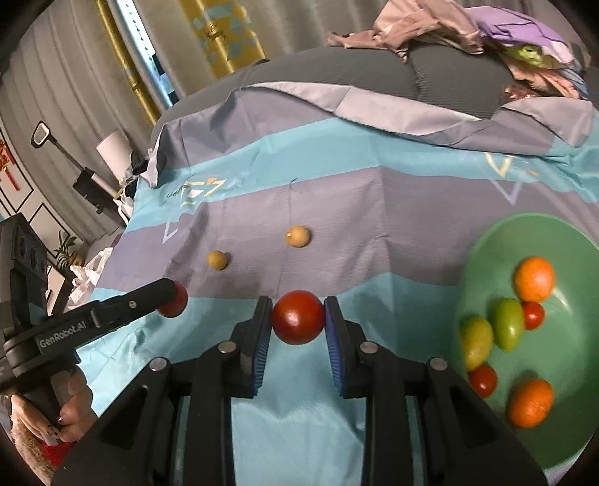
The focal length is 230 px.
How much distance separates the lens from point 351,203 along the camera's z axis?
27.4cm

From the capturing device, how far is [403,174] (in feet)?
0.90

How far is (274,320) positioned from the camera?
119mm

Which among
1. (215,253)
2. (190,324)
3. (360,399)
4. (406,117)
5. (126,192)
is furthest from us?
(126,192)

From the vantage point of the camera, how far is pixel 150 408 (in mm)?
43

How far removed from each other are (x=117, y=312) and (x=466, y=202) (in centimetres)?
35.5

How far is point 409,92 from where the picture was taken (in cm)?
38.8

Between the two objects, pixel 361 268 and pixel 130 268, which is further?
pixel 130 268

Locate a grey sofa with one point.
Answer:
[336,70]

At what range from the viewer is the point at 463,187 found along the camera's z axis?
25.0 cm

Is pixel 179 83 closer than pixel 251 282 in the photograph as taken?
No

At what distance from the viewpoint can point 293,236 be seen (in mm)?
268

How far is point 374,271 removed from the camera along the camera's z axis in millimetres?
197

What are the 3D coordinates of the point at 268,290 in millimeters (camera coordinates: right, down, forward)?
(-35, 53, 256)

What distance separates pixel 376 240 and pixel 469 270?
0.334 feet

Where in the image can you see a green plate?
(526, 232)

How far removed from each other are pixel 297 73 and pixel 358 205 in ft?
1.23

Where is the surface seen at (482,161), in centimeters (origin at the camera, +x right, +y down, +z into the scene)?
(28.8, -12.9, 26.5)

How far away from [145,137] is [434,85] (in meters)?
1.27
